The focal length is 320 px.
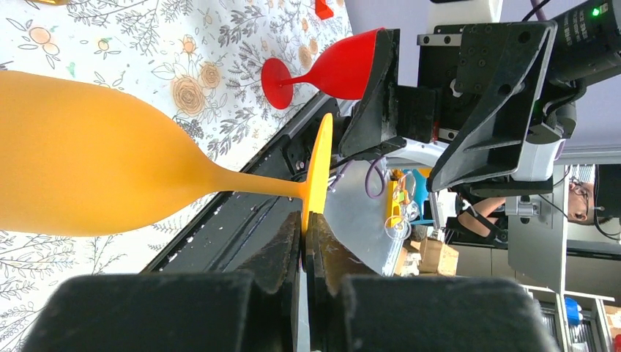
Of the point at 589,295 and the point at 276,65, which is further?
the point at 589,295

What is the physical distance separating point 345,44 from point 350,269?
351mm

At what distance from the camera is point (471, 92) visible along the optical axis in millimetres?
242

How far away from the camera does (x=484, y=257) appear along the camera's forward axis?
13.652 feet

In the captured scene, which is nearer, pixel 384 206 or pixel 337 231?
pixel 337 231

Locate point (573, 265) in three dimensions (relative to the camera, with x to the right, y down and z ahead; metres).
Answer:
(3.162, 1.034, 3.761)

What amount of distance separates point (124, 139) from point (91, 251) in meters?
0.190

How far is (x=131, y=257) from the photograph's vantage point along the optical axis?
28.2cm

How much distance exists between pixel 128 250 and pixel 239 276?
295mm

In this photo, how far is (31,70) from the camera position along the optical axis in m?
0.224

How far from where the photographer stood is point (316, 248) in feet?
0.315

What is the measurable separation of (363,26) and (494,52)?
546mm

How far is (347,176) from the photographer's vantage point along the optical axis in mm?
656

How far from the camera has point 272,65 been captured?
0.458 metres

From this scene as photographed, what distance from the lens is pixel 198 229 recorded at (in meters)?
0.344

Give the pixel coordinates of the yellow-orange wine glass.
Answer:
[88, 176]

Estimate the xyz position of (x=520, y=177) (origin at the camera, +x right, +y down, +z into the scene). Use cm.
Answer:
(33.7, -0.3, 50.5)

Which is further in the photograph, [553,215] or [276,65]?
[553,215]
